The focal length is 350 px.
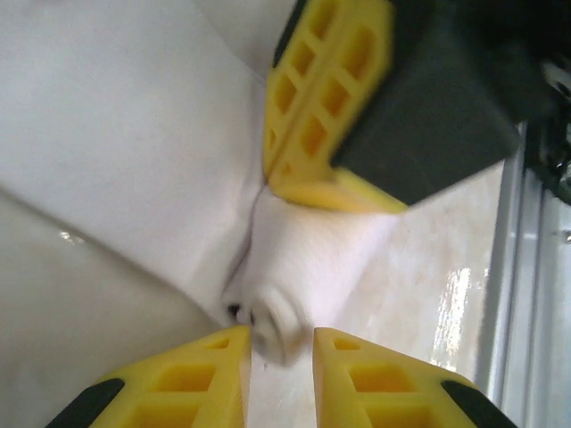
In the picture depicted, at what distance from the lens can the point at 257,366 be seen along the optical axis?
11.9cm

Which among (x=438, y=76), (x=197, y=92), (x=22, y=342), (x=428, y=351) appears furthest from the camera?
(x=428, y=351)

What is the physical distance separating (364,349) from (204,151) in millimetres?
81

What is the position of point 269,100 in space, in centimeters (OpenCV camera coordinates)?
(-0.3, -3.7, 11.2)

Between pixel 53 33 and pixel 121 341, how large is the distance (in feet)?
0.296

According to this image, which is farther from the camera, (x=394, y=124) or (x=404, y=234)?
(x=404, y=234)

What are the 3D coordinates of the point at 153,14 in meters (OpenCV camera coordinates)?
(-0.043, -0.069, 0.118)

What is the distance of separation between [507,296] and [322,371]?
195 mm

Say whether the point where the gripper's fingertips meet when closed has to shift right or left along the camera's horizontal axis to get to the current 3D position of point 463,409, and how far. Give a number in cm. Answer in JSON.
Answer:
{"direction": "right", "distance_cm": 2.8}

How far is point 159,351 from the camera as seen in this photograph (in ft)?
0.338

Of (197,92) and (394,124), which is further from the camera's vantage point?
(197,92)

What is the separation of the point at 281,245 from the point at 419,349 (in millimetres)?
108

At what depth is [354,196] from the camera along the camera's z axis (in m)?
0.091

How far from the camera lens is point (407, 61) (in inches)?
2.51

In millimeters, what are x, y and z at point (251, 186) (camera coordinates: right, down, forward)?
(-10, -11, 127)

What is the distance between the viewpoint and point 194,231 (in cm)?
11.4

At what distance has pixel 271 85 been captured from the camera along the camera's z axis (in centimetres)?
11.1

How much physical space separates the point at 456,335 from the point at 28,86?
0.208m

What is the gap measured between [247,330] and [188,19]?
10.9cm

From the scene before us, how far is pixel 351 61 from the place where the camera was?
0.080 meters

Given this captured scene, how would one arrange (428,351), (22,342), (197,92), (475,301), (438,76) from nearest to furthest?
(438,76)
(22,342)
(197,92)
(428,351)
(475,301)

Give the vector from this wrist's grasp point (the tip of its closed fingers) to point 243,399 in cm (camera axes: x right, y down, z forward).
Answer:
(-0.9, 0.7, -1.5)

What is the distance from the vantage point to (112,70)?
10.7 cm

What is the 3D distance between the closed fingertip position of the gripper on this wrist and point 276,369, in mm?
35

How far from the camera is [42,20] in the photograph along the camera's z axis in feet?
0.324

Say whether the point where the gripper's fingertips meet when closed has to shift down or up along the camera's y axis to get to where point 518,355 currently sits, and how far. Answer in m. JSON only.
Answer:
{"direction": "down", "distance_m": 0.051}

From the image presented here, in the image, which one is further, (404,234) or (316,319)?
(404,234)
